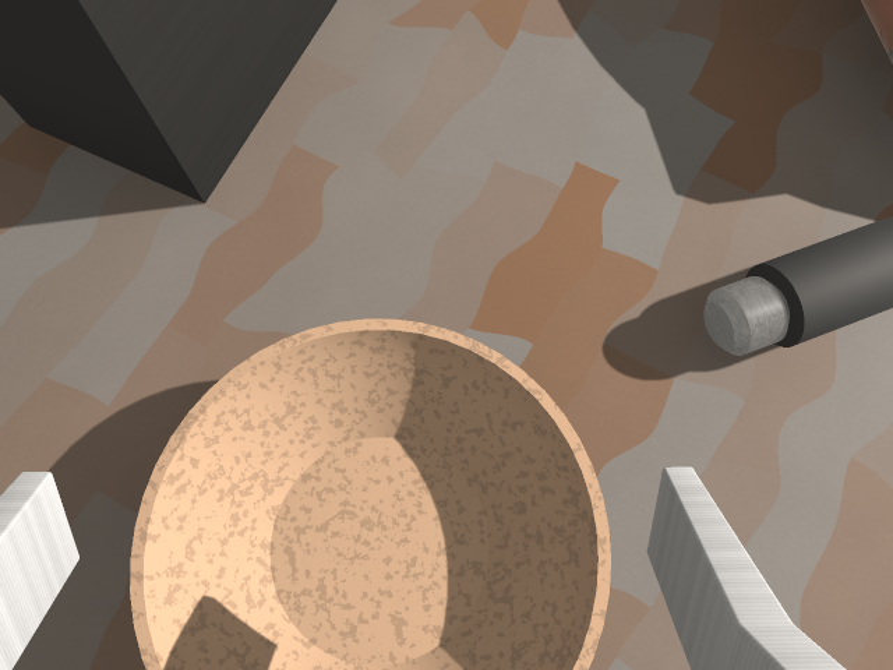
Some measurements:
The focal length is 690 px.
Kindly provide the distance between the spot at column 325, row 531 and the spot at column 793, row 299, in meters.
approx. 0.11 metres
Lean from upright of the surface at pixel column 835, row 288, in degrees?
approx. 74°
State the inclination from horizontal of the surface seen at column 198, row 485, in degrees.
approx. 46°
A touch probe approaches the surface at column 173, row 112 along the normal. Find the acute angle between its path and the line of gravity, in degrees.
approx. 90°
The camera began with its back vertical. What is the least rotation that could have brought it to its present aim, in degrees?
approx. 72°
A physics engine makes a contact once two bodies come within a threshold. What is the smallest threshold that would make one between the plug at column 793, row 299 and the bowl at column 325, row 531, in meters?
approx. 0.05 metres
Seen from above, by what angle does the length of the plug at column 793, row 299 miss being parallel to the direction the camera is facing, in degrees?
approx. 65°
